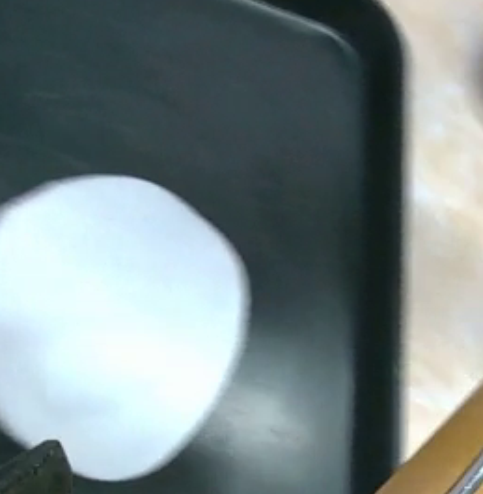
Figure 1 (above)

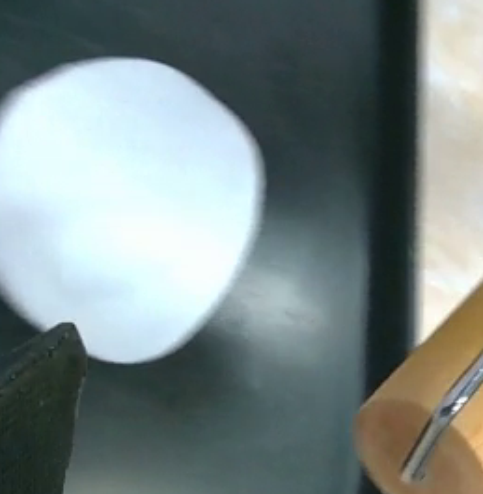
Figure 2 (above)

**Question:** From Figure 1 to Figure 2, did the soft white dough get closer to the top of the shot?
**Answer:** Yes

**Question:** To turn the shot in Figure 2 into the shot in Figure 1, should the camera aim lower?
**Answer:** No

